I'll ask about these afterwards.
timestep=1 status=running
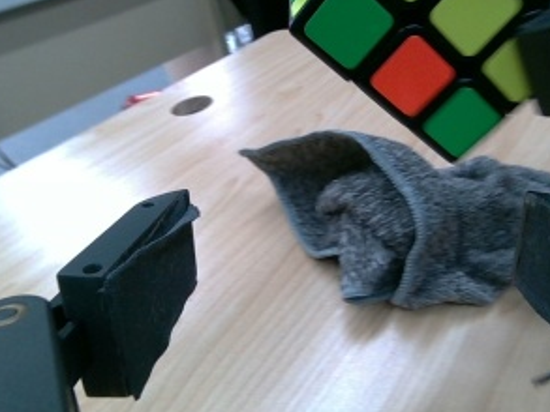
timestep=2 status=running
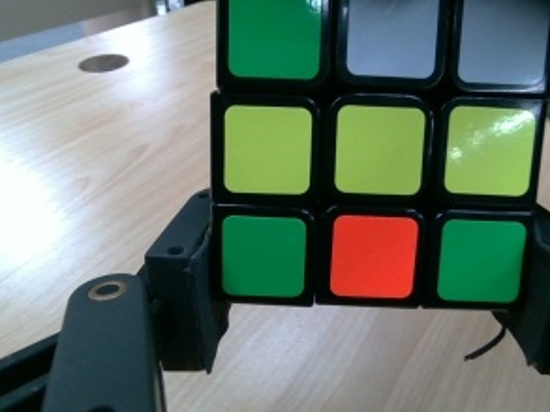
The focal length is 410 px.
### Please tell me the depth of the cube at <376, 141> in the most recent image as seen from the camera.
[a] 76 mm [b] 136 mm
a

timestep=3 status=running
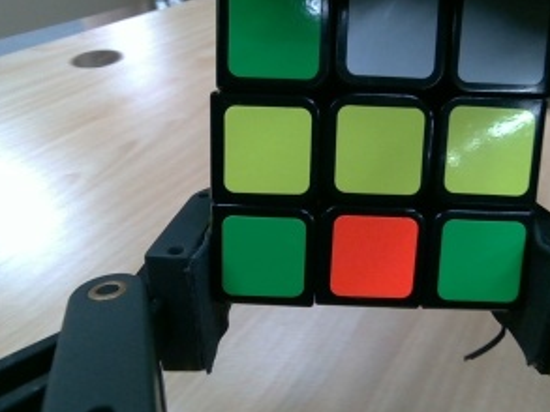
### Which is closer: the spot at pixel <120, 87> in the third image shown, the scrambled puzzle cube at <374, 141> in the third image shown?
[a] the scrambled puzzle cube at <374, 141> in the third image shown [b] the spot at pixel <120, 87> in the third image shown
a

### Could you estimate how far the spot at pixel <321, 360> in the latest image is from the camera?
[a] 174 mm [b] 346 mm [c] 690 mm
a

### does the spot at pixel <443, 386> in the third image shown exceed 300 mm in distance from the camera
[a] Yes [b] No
b

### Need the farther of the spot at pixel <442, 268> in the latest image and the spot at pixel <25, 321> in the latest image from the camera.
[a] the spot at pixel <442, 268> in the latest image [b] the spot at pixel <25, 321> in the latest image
b

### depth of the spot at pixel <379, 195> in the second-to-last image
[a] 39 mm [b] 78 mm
b

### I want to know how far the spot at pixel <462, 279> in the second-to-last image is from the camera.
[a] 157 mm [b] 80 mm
b

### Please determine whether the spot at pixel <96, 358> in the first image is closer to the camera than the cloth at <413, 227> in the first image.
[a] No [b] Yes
b

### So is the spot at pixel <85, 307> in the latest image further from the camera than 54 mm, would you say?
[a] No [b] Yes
b

